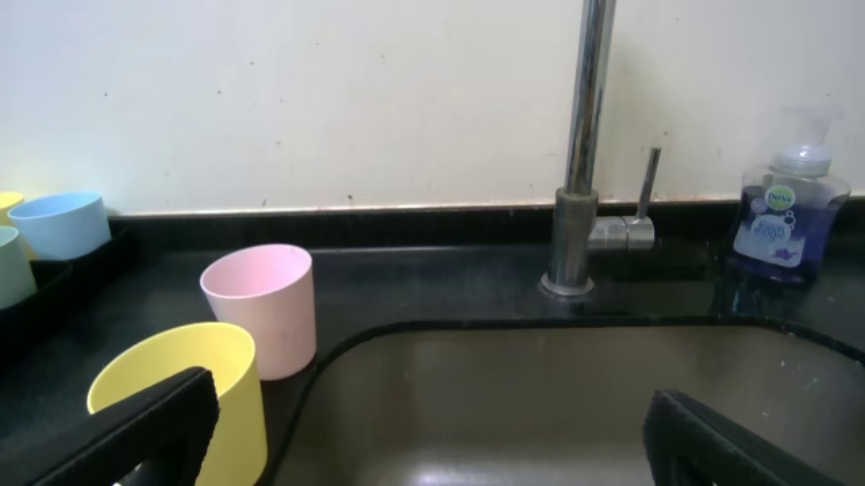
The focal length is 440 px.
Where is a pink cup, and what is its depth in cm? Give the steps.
Pixel: (257, 282)
Edges: (244, 249), (303, 366)
Apparent span = sqrt((303 - 244)^2 + (366 - 249)^2) = 131 px
Physical span ≈ 10.0 cm
Distance = focal length * physical span / apparent span = 440 * 10.0 / 131 = 33.6 cm
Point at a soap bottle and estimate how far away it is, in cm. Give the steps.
Pixel: (794, 195)
Edges: (768, 276), (808, 143)
Apparent span = sqrt((808 - 768)^2 + (276 - 143)^2) = 139 px
Physical span ≈ 12.8 cm
Distance = focal length * physical span / apparent span = 440 * 12.8 / 139 = 40.5 cm
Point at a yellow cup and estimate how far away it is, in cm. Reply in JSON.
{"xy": [211, 344], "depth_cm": 25.9}
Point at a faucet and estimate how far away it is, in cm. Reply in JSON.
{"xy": [584, 231], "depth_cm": 38.6}
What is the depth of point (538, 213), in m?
0.477
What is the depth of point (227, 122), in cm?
46.5
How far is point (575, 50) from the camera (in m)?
0.422
